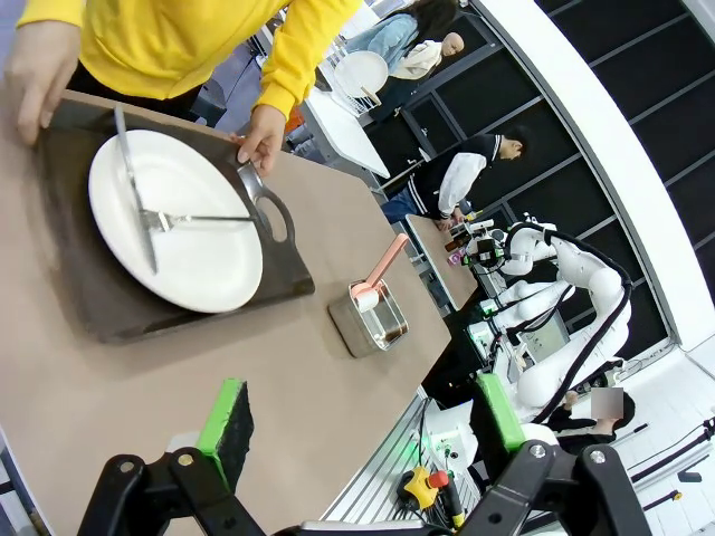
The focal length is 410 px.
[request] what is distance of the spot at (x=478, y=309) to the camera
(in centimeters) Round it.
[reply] 239 cm
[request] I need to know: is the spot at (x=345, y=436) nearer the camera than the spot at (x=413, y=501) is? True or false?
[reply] true
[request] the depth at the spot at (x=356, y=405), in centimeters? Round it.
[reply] 60 cm
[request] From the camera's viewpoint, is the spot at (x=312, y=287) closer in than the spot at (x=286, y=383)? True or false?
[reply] false
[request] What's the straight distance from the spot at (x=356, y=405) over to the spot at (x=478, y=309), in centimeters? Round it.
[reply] 194 cm
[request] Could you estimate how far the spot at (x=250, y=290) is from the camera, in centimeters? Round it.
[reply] 48 cm
